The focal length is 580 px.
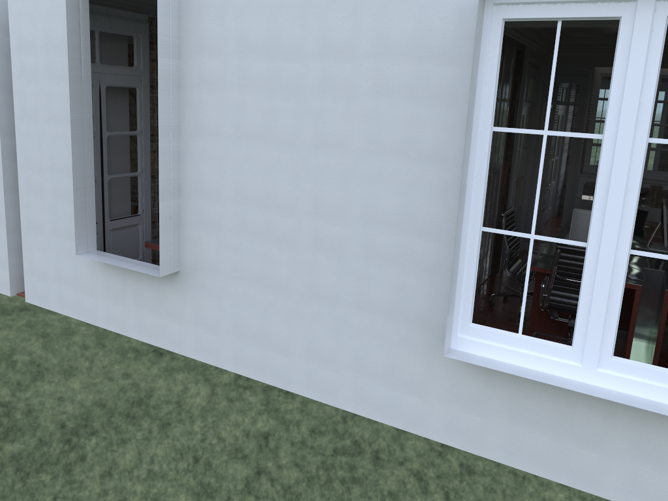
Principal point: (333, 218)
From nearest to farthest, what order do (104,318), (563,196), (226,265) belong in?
(226,265)
(104,318)
(563,196)

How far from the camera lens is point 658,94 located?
7.79m

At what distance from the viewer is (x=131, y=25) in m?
5.74

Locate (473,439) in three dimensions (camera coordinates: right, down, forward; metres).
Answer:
(0.85, 1.35, 3.52)

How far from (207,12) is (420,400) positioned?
9.72 ft

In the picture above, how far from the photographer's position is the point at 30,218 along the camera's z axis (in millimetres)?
5331

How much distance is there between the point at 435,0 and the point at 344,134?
3.09 feet

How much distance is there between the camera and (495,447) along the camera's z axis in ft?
11.3

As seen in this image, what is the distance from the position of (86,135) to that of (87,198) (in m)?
0.52

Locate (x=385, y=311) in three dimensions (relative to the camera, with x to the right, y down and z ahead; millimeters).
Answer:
(326, 594, 3678)

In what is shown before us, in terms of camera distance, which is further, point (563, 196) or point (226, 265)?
point (563, 196)

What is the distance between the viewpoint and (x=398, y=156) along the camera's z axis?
3.47 meters

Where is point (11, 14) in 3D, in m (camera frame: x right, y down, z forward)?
(-2.80, -1.77, 5.01)

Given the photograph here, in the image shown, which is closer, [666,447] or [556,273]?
[666,447]

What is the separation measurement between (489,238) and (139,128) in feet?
13.6

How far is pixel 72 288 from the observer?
17.0 feet

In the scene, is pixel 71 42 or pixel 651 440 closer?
pixel 651 440

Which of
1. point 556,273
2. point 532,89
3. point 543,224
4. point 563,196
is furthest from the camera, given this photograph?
point 563,196

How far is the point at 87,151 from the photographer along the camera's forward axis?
472 cm

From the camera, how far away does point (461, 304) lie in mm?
3285

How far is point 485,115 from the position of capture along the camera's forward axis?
3.07 m

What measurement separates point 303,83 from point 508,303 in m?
3.71

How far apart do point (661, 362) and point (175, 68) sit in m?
4.64
